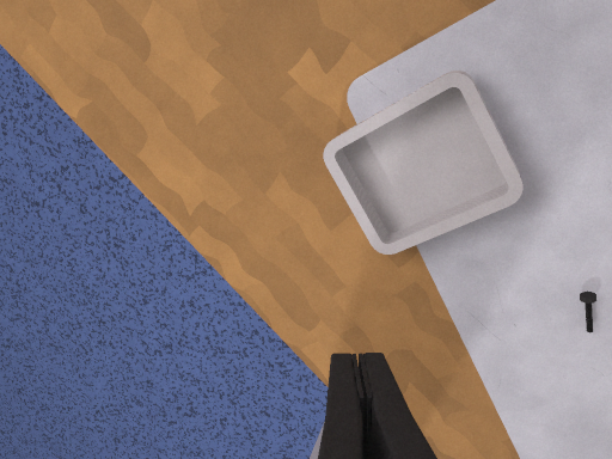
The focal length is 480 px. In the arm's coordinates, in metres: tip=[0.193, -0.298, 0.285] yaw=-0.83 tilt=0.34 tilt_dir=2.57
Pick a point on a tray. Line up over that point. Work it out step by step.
Tray: at (424, 165)
Spot straight below the gripper: (437, 160)
Offset right in the image ~ -0.008 m
Offset up in the image ~ -0.004 m
Image right, in the arm's axes = (cos(yaw), sin(yaw)) = (cos(-0.83), sin(-0.83)) = (0.675, -0.738)
Image up, in the arm's axes = (-sin(yaw), cos(yaw)) = (0.738, 0.675)
Move = offset right * image right + offset up * image up = -0.008 * (0.675, -0.738) + (-0.004) * (0.738, 0.675) = (-0.008, 0.003) m
New position = tip + move = (0.193, -0.298) + (-0.008, 0.003) = (0.185, -0.295) m
Distance to move = sqrt((-0.008)**2 + 0.003**2) = 0.009 m
Lined up before moving (within 0.02 m)? 0.009 < 0.02, so yes
